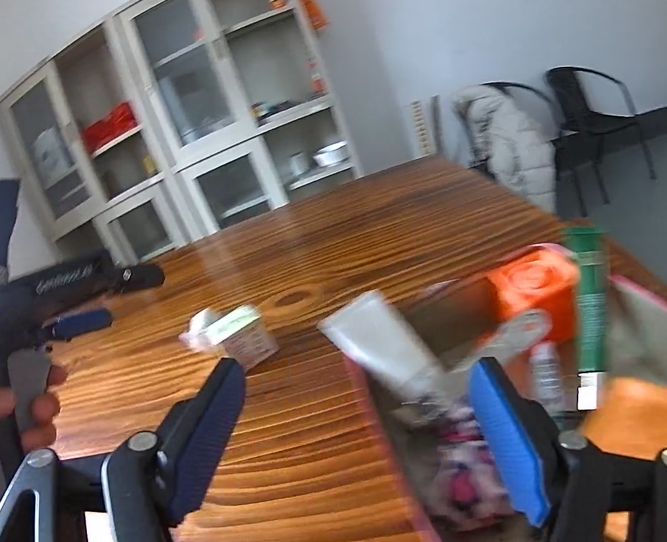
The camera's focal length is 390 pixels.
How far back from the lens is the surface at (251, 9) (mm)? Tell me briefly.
The depth of the surface at (251, 9) is 1620 millimeters.
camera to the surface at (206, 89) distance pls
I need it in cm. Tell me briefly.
From the viewpoint of this photo, the surface at (206, 89) is 155.2 centimeters away.
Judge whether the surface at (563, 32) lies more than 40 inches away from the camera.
Yes.
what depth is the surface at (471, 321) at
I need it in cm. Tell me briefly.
The surface at (471, 321) appears at a camera distance of 28.8 centimeters.
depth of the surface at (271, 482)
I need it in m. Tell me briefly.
In camera coordinates, the surface at (271, 482) has a depth of 0.240 meters.
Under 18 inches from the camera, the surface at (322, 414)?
Yes.
